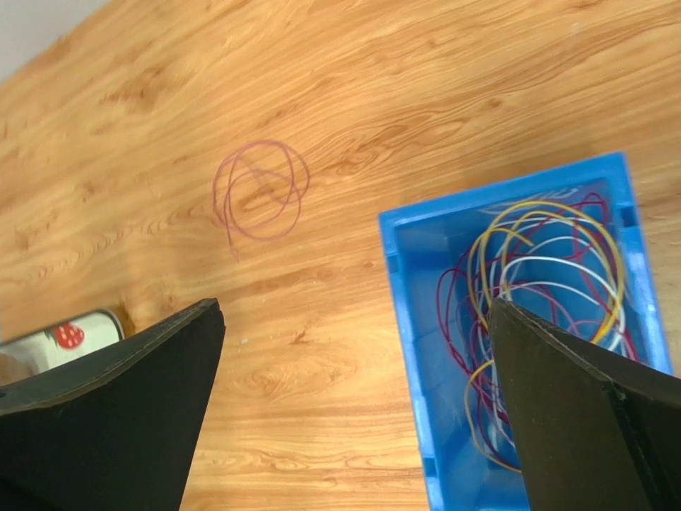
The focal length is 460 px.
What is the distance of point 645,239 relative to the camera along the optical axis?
0.33 metres

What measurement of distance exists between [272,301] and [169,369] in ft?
1.28

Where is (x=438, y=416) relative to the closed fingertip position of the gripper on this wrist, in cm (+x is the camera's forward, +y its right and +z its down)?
(16.1, 6.2, 9.3)

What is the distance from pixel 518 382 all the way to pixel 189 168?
516mm

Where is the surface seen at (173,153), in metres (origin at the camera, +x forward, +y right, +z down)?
(0.573, -0.207, -0.126)

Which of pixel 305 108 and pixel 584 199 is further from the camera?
pixel 305 108

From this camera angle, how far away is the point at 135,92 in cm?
60.9

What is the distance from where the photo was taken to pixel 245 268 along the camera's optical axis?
51.7cm

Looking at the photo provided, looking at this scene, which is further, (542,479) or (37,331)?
(37,331)

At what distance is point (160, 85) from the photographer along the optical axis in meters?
0.58

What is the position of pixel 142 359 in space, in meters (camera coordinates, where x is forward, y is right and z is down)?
(0.096, -0.041, 0.022)

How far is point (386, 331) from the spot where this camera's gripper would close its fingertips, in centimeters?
29.2

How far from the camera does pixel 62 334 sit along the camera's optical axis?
2.219 feet

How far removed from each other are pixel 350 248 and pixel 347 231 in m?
0.02

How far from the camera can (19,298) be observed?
2.446ft

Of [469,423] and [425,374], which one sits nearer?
[425,374]

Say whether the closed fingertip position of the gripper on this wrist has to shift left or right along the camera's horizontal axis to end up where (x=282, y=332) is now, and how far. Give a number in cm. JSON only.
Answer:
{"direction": "left", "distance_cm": 6.6}

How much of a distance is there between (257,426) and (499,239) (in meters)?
0.33

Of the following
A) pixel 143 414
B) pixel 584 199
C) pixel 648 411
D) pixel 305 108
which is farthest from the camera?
pixel 305 108

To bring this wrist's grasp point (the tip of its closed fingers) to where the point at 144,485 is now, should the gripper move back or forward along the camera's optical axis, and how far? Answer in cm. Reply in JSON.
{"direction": "back", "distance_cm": 5.2}

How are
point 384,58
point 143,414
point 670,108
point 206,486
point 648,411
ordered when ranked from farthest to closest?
point 206,486
point 384,58
point 670,108
point 143,414
point 648,411

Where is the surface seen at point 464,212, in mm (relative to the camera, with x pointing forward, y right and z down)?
(297, 81, -28)

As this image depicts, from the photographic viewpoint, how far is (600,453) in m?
0.08

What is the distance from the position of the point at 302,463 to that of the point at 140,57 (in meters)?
0.54

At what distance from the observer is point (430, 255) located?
13.84 inches

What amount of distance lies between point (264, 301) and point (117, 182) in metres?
0.29

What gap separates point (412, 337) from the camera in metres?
0.30
